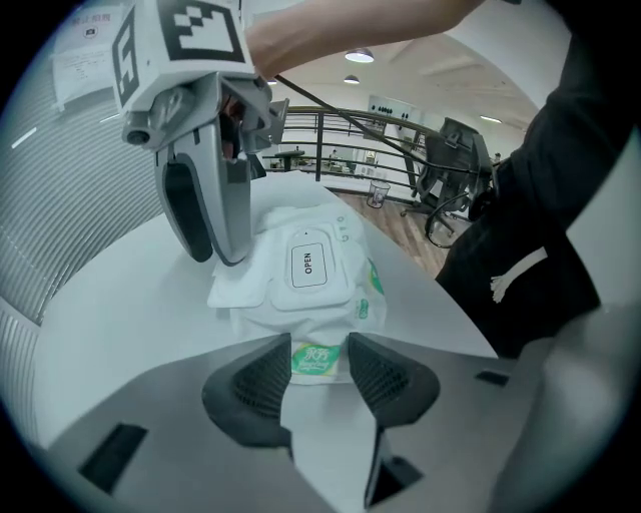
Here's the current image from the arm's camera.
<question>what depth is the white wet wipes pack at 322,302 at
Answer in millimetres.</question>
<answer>109 mm</answer>
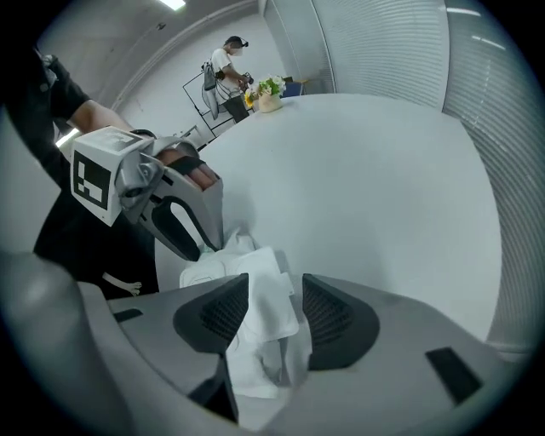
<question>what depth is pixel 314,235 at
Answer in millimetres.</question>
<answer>161 mm</answer>
